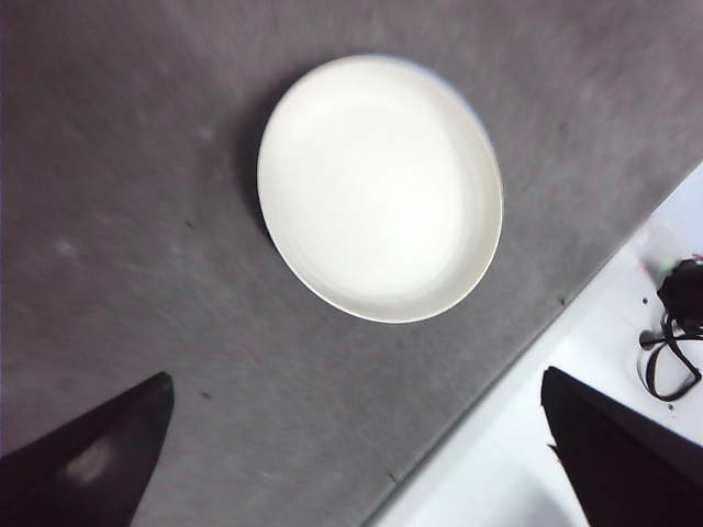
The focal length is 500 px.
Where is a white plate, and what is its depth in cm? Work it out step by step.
Location: (381, 189)
Opposite edges: (327, 63), (433, 315)
Apparent size = √((433 - 327)² + (315 - 63)²) = 273 px
True size ≈ 20.5 cm
Distance = focal length × true size / apparent size = 500 × 20.5 / 273 = 37.5 cm
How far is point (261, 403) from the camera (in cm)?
36.6
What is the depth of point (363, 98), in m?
0.392
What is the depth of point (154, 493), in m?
0.340
